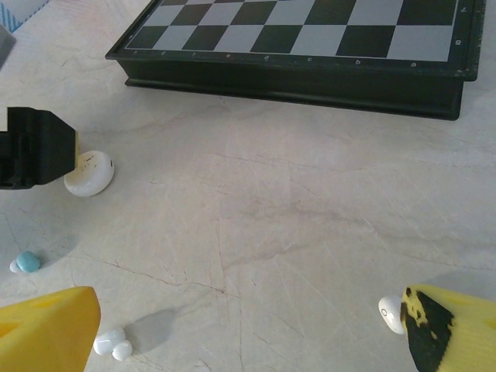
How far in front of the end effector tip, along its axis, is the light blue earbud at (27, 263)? approximately 13.8 centimetres
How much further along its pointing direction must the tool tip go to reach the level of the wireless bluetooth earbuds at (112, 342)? approximately 7.8 centimetres
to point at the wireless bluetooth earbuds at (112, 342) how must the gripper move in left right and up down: 9.7 centimetres left, 12.5 centimetres down
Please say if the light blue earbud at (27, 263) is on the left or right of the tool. left
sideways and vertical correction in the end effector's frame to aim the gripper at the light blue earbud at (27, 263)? 19.2 centimetres left, 10.4 centimetres down
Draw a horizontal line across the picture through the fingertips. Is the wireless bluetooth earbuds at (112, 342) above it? no
